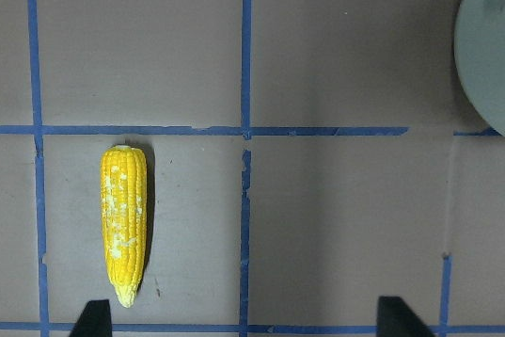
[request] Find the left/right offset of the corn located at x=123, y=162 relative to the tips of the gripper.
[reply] left: 10.1cm
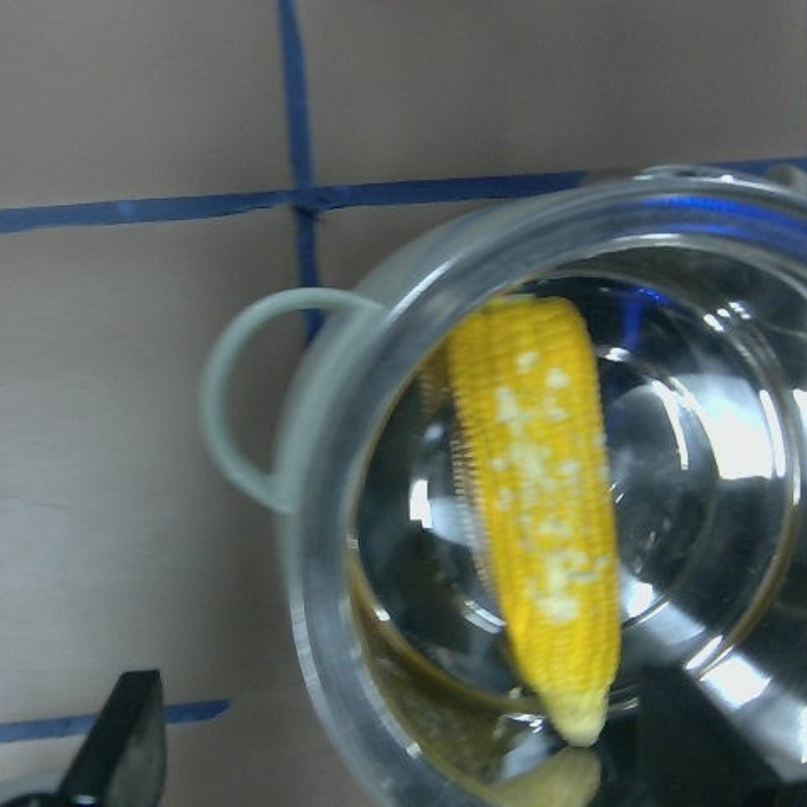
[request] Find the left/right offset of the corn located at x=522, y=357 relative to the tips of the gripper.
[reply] right: 6.1cm
